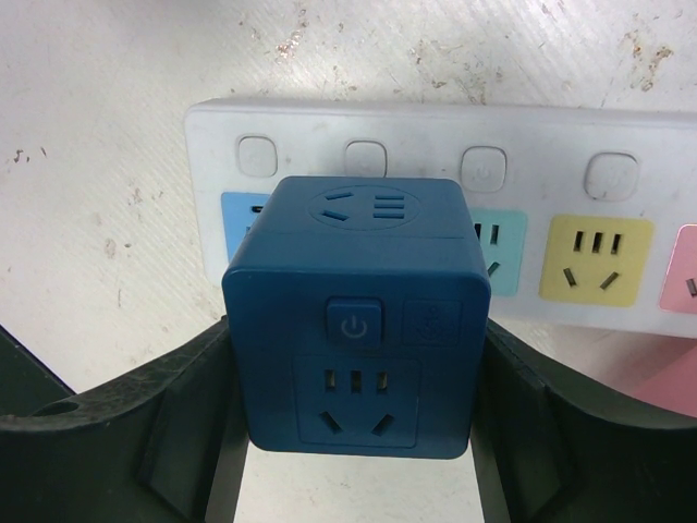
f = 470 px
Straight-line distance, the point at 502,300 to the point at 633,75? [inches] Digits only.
3.7

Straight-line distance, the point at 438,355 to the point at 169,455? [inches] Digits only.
2.3

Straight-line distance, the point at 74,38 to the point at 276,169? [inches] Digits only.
4.6

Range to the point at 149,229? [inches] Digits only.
9.6

